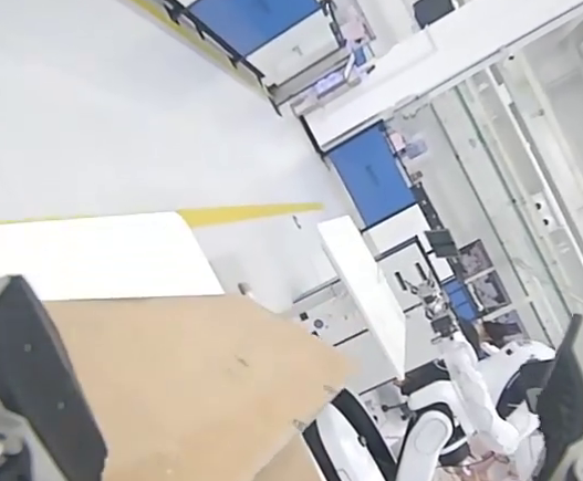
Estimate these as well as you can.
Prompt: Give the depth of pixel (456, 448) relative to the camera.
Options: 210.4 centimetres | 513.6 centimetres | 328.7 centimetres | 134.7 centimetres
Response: 210.4 centimetres

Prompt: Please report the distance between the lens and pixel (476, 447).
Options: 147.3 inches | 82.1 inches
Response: 82.1 inches

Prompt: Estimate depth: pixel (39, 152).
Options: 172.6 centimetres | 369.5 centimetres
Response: 172.6 centimetres

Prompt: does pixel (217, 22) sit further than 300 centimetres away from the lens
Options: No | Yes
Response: Yes

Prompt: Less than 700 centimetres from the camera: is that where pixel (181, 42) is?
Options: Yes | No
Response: Yes

